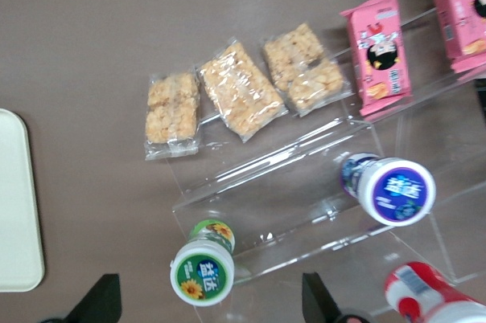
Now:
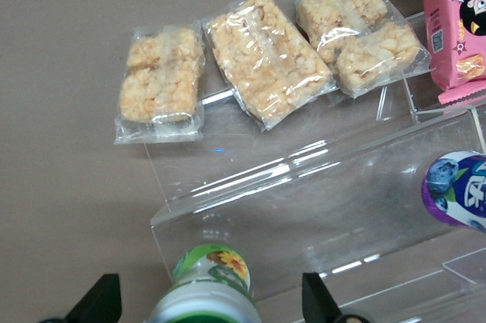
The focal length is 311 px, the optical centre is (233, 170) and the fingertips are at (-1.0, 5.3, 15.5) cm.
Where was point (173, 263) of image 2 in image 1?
[188, 232]
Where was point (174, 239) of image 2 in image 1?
[187, 218]
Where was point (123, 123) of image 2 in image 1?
[149, 146]
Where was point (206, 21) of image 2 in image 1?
[199, 66]
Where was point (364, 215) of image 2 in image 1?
[308, 195]
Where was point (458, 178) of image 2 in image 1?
[352, 173]
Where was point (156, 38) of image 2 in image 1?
[165, 83]
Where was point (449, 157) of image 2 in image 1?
[353, 158]
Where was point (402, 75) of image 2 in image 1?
[334, 99]
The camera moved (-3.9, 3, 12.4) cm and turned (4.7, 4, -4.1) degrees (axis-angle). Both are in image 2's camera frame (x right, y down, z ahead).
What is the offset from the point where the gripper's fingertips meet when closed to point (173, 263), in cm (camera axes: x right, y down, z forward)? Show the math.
In image 1: (188, 232)
Lens distortion: small
With the camera's turn undone = (188, 232) rotated by (-4.7, -4, 4.1) degrees = (159, 256)
Parallax in x = 159 - 173 = -14 px
Pixels from centre = 159 - 233 = -74 px
Depth = (focal length * move right - pixels from centre * move ahead) / parallax = (311 * (-3.9) - (-74) * 12.4) / (-14) = (-1212.9 - (-917.6)) / (-14) = -295.3 / (-14) = 21.1 cm
Right of the camera ≈ -4.1 cm
Down from the camera ≈ 6.5 cm
Offset = (right, down, depth) - fingertips = (-4.1, 6.5, 21.1) - (-1.0, 5.3, 15.5) = (-3.1, 1.2, 5.6) cm
Between the fingers? no
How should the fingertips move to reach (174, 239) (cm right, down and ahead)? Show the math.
In image 1: (187, 218)
Lens distortion: small, but the parallax is too slight for a reliable depth
Depth by eye ≈ 21.5 cm
Right of the camera = (x - centre x) * depth / focal length = (174 - 233) * 21.5 / 311 = -4.1 cm
Down from the camera = (y - centre y) * depth / focal length = (239 - 170) * 21.5 / 311 = 4.8 cm
Offset = (right, down, depth) - fingertips = (-4.1, 4.8, 21.5) - (-1.0, 5.3, 15.5) = (-3.1, -0.5, 6.0) cm
Between the fingers? no
